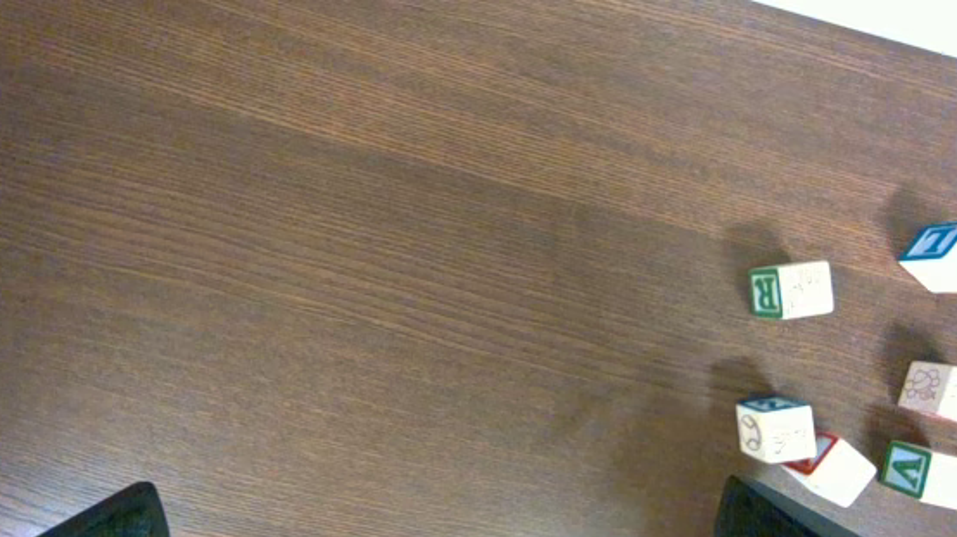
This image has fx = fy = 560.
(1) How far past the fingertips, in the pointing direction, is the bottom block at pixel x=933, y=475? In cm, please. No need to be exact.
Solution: 18 centimetres.
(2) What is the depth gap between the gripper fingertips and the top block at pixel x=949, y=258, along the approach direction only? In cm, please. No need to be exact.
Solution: 24 centimetres.
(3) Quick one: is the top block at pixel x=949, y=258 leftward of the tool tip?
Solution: No.
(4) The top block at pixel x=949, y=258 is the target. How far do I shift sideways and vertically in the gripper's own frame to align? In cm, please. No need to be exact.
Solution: Right by 29 centimetres / down by 4 centimetres.
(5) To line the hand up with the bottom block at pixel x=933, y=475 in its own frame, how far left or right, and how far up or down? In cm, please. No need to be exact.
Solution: Right by 29 centimetres / down by 16 centimetres.
